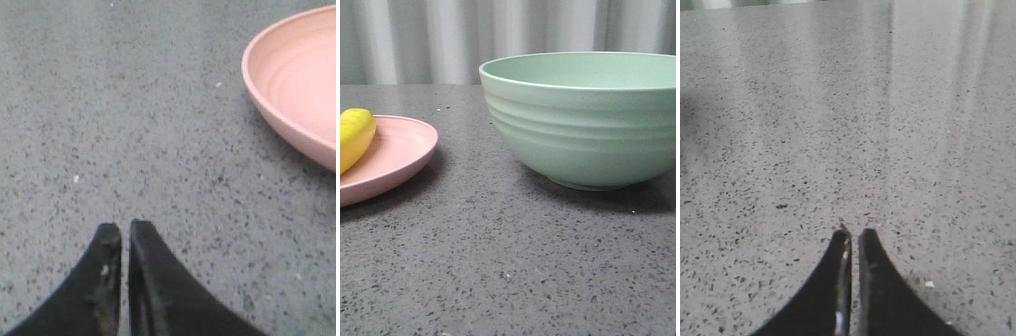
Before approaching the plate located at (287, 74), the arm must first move 4.0 inches to the right and 0.7 inches up.
